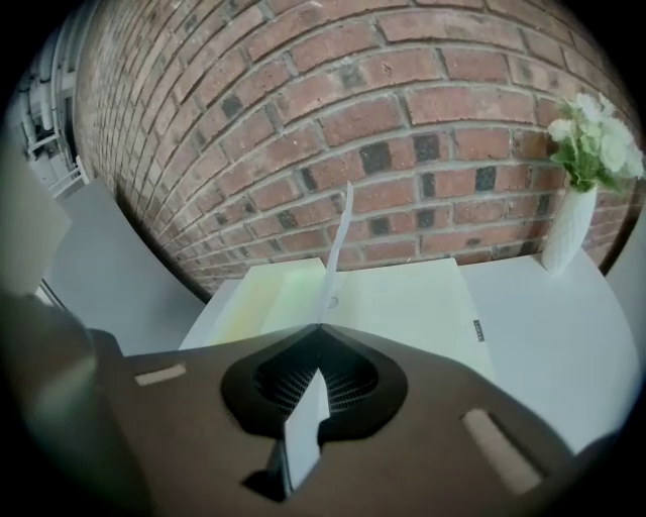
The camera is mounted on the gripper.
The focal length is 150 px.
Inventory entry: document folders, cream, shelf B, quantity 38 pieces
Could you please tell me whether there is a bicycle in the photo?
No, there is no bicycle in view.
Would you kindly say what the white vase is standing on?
The white vase is standing on a white tabletop, next to the brick wall.
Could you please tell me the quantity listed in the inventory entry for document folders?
The entry lists a quantity of 38 pieces.
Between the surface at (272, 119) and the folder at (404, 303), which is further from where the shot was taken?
I'd go with the folder at (404, 303).
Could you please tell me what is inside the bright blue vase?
The vase is actually white rather than bright blue, and it holds white flowers with green leaves.
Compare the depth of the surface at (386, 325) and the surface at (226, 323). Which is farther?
My answer is the surface at (226, 323).
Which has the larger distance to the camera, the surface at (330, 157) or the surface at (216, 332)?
The surface at (216, 332) lies farther out.
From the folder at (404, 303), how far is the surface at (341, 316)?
They're about 12.3cm apart.
